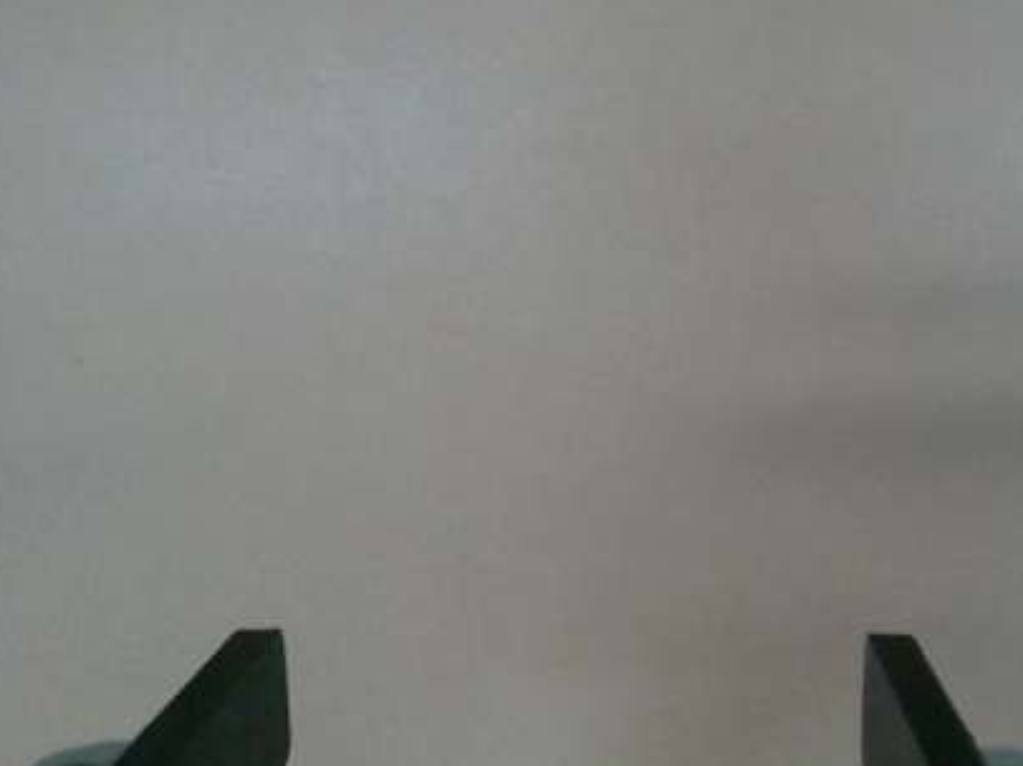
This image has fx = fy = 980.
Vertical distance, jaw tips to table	0.467 metres
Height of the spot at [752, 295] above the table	0.000 metres
